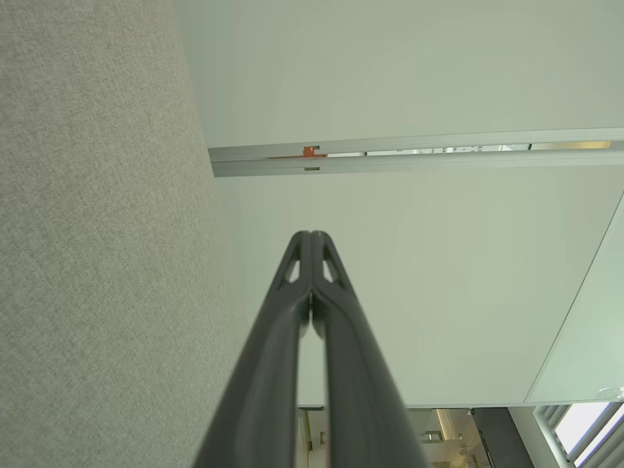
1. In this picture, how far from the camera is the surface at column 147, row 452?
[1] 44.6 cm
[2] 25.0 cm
2
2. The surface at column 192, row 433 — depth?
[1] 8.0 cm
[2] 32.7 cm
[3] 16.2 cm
2
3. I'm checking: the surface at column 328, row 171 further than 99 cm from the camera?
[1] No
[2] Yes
1
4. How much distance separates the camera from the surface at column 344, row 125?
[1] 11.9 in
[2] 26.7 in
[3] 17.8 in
2
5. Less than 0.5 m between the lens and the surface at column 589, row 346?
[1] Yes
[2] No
2
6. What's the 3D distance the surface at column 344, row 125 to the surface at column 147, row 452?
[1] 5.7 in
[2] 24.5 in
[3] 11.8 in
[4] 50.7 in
2
